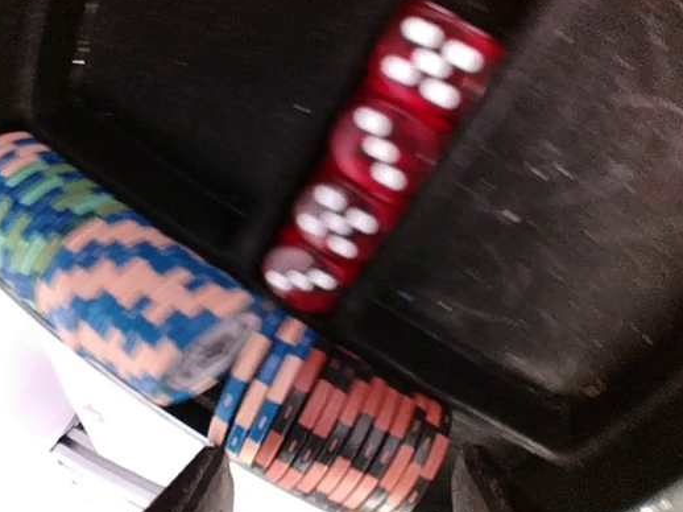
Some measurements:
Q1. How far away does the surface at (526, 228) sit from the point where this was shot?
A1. About 0.087 metres.

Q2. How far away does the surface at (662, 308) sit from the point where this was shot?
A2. About 0.085 metres.

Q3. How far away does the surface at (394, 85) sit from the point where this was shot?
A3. About 0.067 metres.

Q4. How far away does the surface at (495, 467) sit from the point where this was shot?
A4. About 0.080 metres.

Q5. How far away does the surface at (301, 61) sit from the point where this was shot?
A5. About 0.084 metres.

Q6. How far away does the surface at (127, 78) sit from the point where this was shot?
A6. About 0.097 metres.

